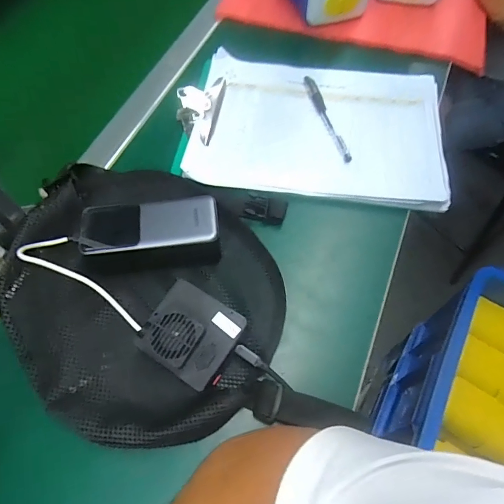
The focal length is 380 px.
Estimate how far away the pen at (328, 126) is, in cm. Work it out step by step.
Edge pixels: (306, 76), (348, 163)
Actual span across the line of sight ≈ 12.5 cm
Span in the image = √((348 - 306)² + (163 - 76)²) = 97 px
Depth = focal length · actual span / span in the image = 380 · 12.5 / 97 = 49.0 cm
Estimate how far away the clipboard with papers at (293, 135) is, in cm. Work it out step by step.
Edge pixels: (185, 145), (449, 181)
Actual span across the line of sight ≈ 33.9 cm
Span in the image = √((449 - 185)² + (181 - 145)²) = 266 px
Depth = focal length · actual span / span in the image = 380 · 33.9 / 266 = 48.4 cm
